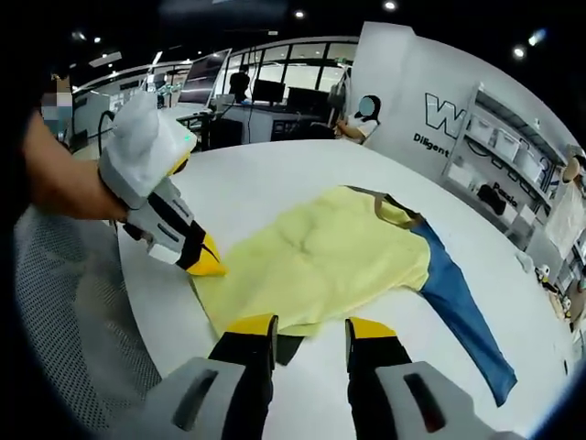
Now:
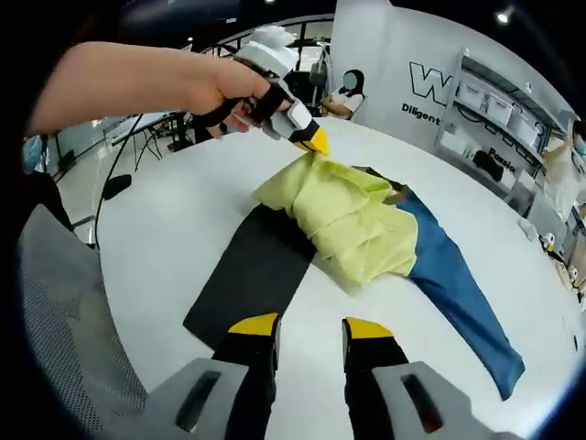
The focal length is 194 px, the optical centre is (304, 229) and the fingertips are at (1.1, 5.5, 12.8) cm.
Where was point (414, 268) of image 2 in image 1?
[425, 284]
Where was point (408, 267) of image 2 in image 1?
[421, 282]
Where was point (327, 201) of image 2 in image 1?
[347, 219]
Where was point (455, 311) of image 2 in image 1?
[457, 323]
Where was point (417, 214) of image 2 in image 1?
[428, 238]
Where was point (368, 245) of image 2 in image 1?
[384, 260]
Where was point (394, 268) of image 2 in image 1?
[409, 282]
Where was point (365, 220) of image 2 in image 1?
[381, 239]
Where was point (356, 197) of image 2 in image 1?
[374, 219]
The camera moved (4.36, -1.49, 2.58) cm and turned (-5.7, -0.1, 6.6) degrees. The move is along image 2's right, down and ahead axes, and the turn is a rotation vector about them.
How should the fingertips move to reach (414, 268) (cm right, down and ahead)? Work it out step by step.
Match in image 1: (425, 284)
Lens distortion: too large to triangulate
Estimated depth ≈ 22.9 cm
Right of the camera ≈ 14.8 cm
Down from the camera ≈ 5.3 cm
From the fingertips = (right, down, depth) - fingertips = (14.8, 5.3, 22.9) - (1.1, 5.5, 12.8) = (13.7, -0.2, 10.1) cm
Is that point where the fingertips would close? no
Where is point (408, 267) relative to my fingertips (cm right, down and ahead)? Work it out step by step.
Match in image 1: (421, 282)
Lens distortion: too large to triangulate
Estimated depth ≈ 22.9 cm
Right of the camera ≈ 13.9 cm
Down from the camera ≈ 5.1 cm
From the fingertips = (right, down, depth) - fingertips = (13.9, 5.1, 22.9) - (1.1, 5.5, 12.8) = (12.8, -0.4, 10.1) cm
Is that point where the fingertips would close? no
